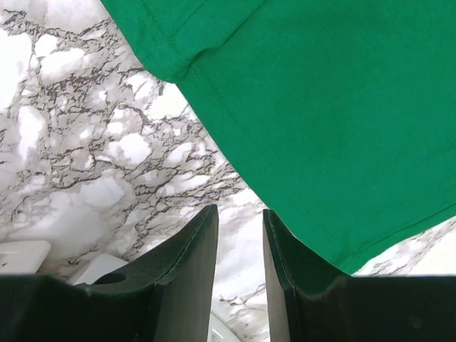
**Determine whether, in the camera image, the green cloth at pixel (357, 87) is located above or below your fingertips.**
above

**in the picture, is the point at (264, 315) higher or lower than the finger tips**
lower

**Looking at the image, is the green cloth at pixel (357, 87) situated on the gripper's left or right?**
right

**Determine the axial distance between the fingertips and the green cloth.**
about 3.7 inches

